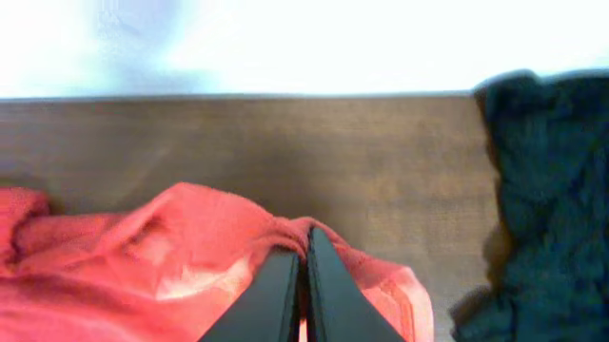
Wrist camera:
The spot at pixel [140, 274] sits two hundred fifty-two millimetres from the camera.
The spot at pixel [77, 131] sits three hundred eleven millimetres from the camera.
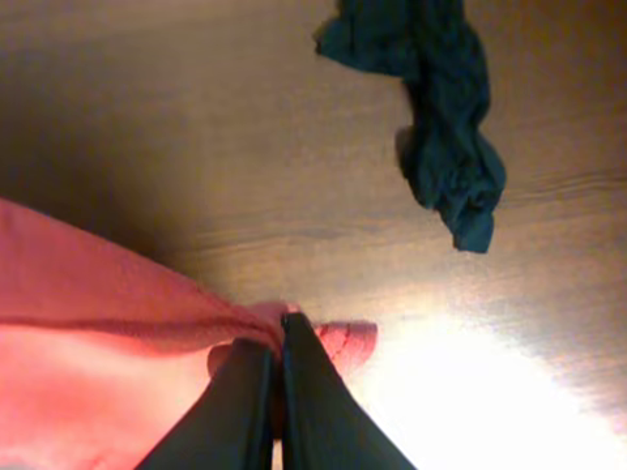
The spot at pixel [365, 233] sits four hundred eighty-four millimetres from the camera.
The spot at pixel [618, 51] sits five hundred fifteen millimetres from the camera.
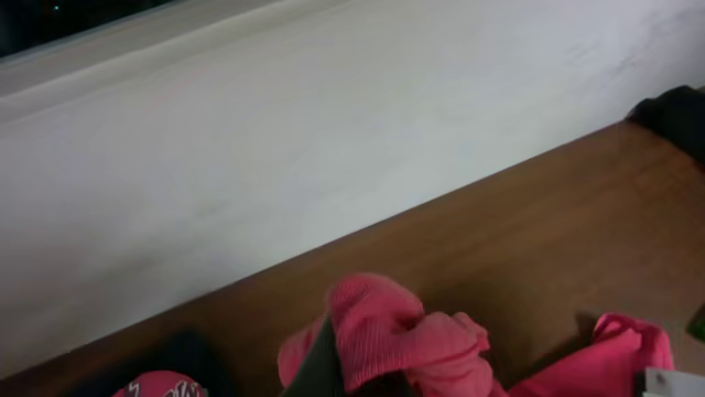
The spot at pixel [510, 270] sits five hundred twenty millimetres from the camera.
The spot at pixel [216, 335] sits five hundred thirty-five millimetres from the camera.
